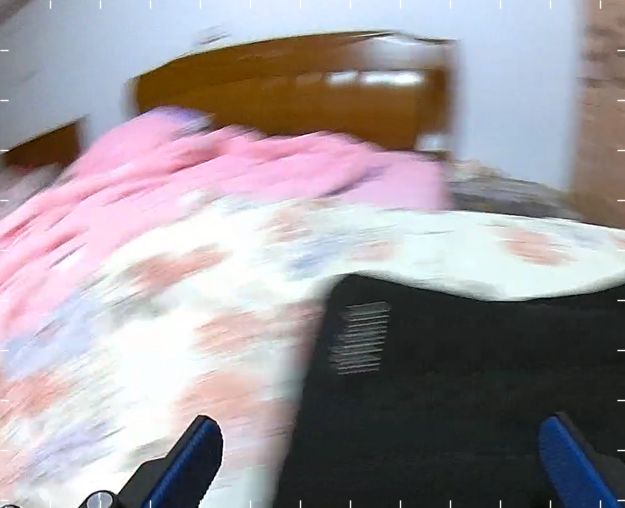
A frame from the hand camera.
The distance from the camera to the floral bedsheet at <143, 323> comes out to 0.35m.
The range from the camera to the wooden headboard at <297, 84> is 1.71m.
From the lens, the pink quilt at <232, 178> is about 1.05m away.
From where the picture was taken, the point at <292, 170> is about 1.11m away.
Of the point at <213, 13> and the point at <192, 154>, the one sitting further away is the point at <213, 13>.
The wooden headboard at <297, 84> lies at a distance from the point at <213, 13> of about 0.75m.
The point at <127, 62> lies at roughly 2.07m from the camera.
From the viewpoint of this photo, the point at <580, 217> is 1.29m away.
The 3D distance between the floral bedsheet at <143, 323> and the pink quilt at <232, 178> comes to 0.75m.
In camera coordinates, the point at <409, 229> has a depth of 0.50m.
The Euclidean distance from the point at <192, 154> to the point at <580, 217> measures 1.49m.
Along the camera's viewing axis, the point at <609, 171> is 1.16m out.
